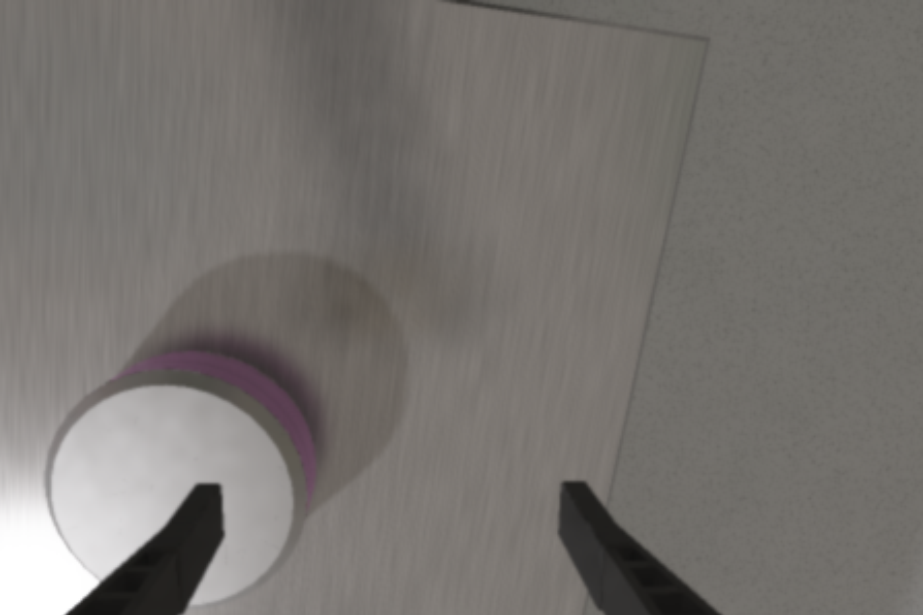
need the TCP aimed at the surface at (106, 261), camera frame up or down? Return JSON.

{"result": "up"}

How deep is the can relative to the fingertips, in the gripper's pointing direction in centimeters? Return JSON.

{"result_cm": 7.2}

The can, left or right of the fingertips, and how much in centimeters? Return JSON. Count left as positive.

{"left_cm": 7.0}

How far forward of the tool tip is the surface at (106, 261), along the tool axis in centimeters? Return JSON.

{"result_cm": 10.5}

What's the spacing between the jaw tips and the surface at (552, 535) in centimeters? Return JSON.

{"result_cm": 13.8}

Would moving the gripper 20 cm in its pointing direction leave it still before the surface at (455, 230)? Return JSON.

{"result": false}

Tell me the horizontal and vertical moves to align the end effector with the surface at (455, 230). [centimeters] Return JSON. Count left and down as positive.

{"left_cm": -2.2, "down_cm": -5.7}

